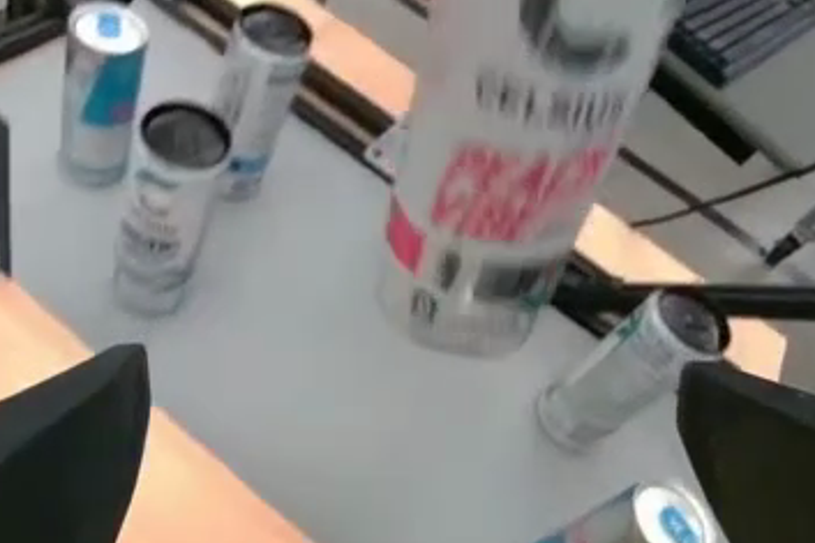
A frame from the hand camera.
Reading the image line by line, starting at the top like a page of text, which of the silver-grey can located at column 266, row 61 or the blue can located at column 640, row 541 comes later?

The blue can.

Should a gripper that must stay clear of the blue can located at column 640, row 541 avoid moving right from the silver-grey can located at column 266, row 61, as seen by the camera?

Yes.

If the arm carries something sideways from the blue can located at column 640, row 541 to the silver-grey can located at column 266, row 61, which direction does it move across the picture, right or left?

Left.

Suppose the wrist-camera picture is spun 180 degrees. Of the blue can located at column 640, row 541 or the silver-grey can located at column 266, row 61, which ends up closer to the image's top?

The blue can.

